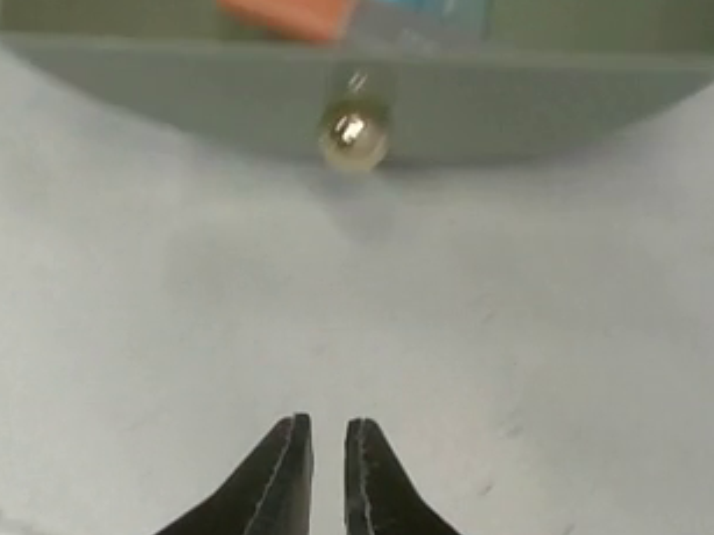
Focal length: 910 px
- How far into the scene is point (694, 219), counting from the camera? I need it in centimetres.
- approximately 33.0 cm
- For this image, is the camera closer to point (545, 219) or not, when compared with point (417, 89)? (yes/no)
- no
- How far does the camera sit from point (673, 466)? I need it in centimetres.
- approximately 30.4 cm
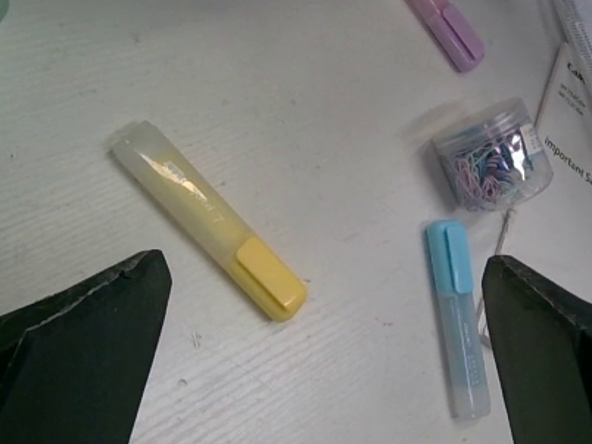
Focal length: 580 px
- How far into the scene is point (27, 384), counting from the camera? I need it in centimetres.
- approximately 9.1 cm
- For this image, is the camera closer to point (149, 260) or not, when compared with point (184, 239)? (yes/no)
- yes
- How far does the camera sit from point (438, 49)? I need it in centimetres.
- approximately 38.5 cm
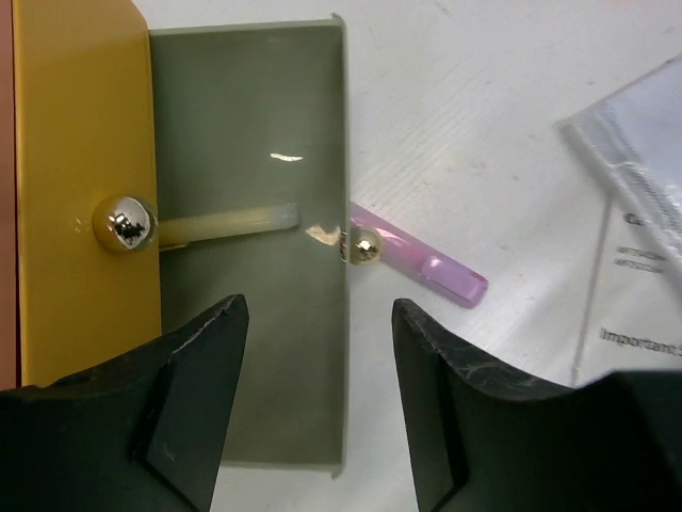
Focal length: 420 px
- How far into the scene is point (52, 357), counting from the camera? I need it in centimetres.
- approximately 13.4 cm
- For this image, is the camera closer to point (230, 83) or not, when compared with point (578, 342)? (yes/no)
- yes
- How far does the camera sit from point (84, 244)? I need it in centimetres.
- approximately 14.9 cm
